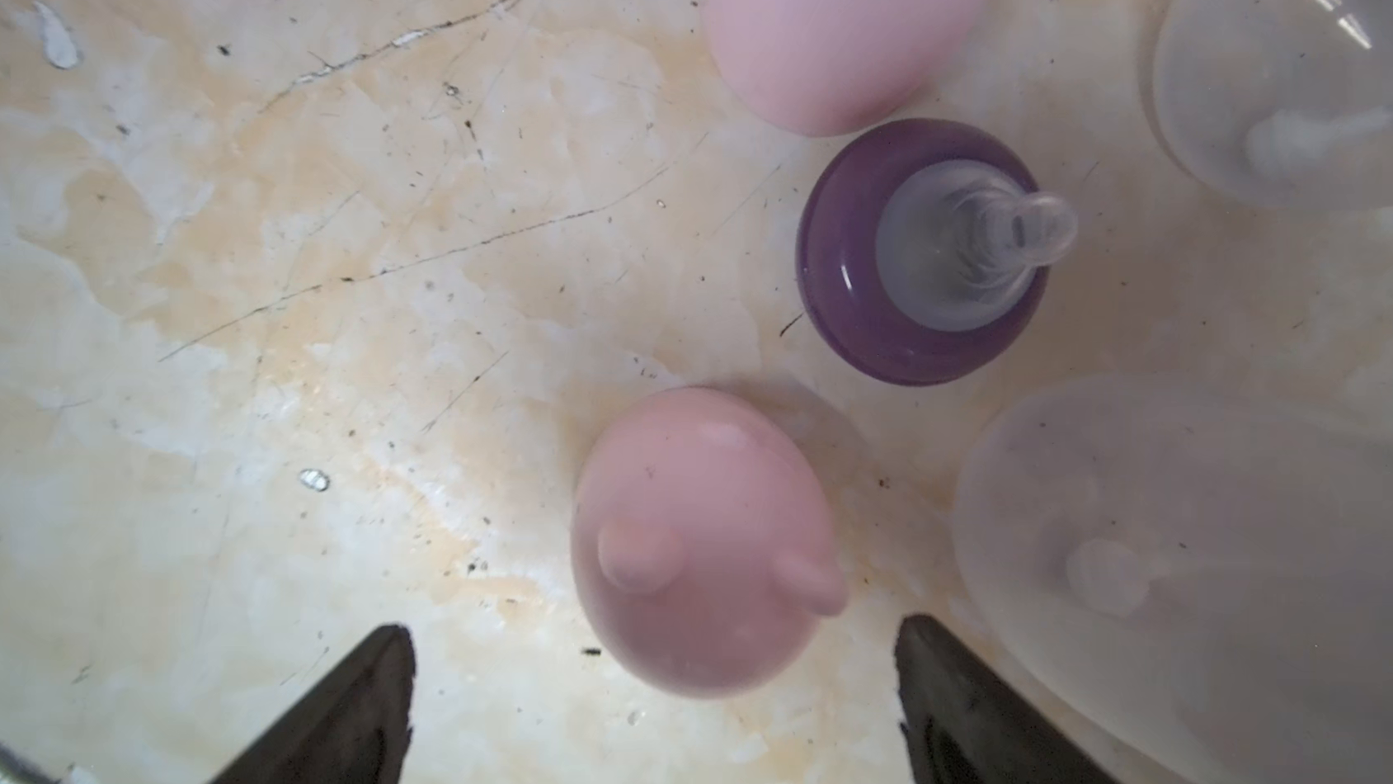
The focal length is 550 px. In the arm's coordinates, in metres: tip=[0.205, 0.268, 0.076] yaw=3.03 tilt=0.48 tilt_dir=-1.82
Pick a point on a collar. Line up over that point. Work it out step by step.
Collar: at (921, 253)
Spot straight below the gripper: (646, 625)
Gap right in the image ≈ 0.070 m
Gap up in the image ≈ 0.075 m
Image right, in the arm's axes = (cos(yaw), sin(yaw)) = (cos(3.03), sin(3.03)) = (-0.994, 0.111)
Image up, in the arm's axes = (-sin(yaw), cos(yaw)) = (-0.111, -0.994)
Move = gap right × image right + gap up × image up = 0.070 × (-0.994, 0.111) + 0.075 × (-0.111, -0.994) = (-0.078, -0.067) m
New position = tip + move = (0.205, 0.268) + (-0.078, -0.067) = (0.127, 0.201) m
Distance to move = √((-0.078)² + (-0.067)²) = 0.103 m
Lined up already (within 0.02 m)? 0.103 ≥ 0.02, so no
